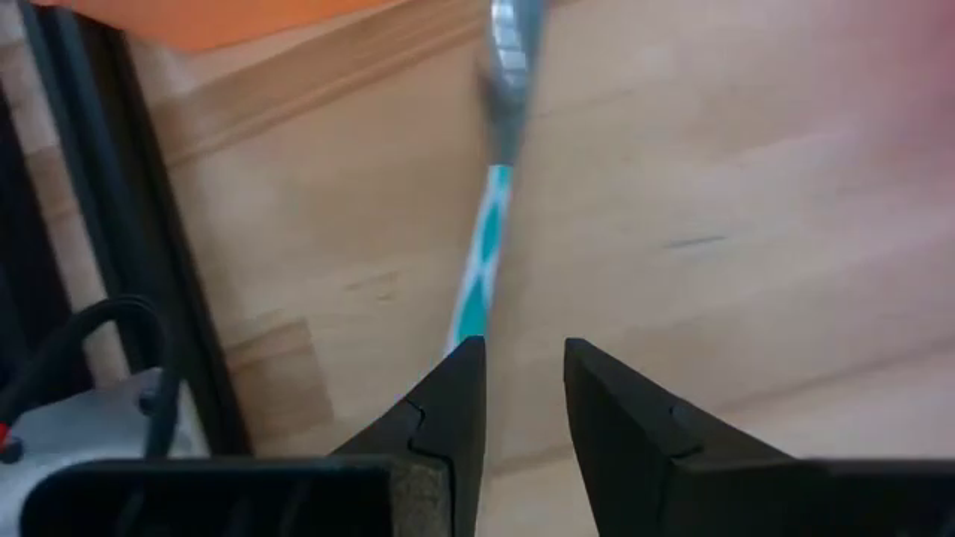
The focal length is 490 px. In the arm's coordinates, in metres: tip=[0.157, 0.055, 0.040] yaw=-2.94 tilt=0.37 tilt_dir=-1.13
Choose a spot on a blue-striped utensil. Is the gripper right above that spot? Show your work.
Blue-striped utensil: pixel (485, 254)
Going straight down, the gripper lands at: (526, 330)
Gap right in the image ≈ -0.014 m
Gap up in the image ≈ 0.025 m
Image right, in the arm's axes = (cos(yaw), sin(yaw)) = (cos(-2.94), sin(-2.94)) = (-0.980, -0.200)
Image up, in the arm's axes = (-sin(yaw), cos(yaw)) = (0.200, -0.980)
Move = gap right × image right + gap up × image up = -0.014 × (-0.980, -0.200) + 0.025 × (0.200, -0.980) = (0.019, -0.022) m
Target = tip + move = (0.157, 0.055) + (0.019, -0.022) = (0.176, 0.033) m
Distance to move = √(0.019² + (-0.022)²) = 0.029 m
Lined up (within 0.02 m)? 0.029 ≥ 0.02, so no
